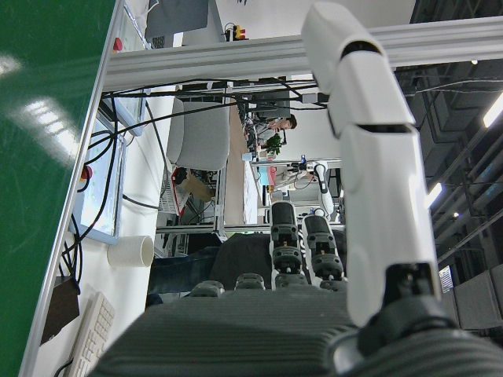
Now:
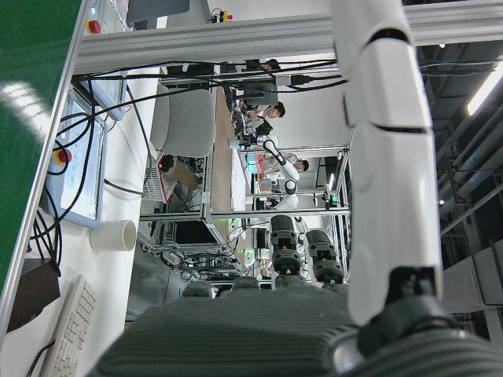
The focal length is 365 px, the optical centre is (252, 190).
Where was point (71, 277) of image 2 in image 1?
[89, 294]
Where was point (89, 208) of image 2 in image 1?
[108, 224]
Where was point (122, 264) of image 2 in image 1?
[140, 280]
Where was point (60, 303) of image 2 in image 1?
[78, 321]
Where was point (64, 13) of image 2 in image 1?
[95, 33]
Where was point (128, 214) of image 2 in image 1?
[145, 228]
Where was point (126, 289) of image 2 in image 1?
[142, 305]
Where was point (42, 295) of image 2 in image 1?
[62, 314]
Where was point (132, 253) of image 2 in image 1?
[149, 268]
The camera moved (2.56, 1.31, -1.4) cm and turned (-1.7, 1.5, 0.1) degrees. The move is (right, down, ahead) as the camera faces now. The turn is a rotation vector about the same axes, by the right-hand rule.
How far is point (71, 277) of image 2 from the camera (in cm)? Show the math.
Same point in image 1: (89, 294)
Lens distortion: small
With the camera's turn undone = (89, 294) rotated by (1.7, -1.5, -0.1) degrees = (79, 284)
Parallax in x = 79 - 71 = 8 px, too small to triangulate
Depth by eye: about 85.7 cm
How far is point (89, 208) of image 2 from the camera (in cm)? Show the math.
Same point in image 1: (108, 224)
Lens distortion: small
With the camera's turn undone = (108, 224) rotated by (1.7, -1.5, -0.1) degrees = (97, 214)
Parallax in x = 97 - 89 = 8 px, too small to triangulate
Depth by eye: about 91.7 cm
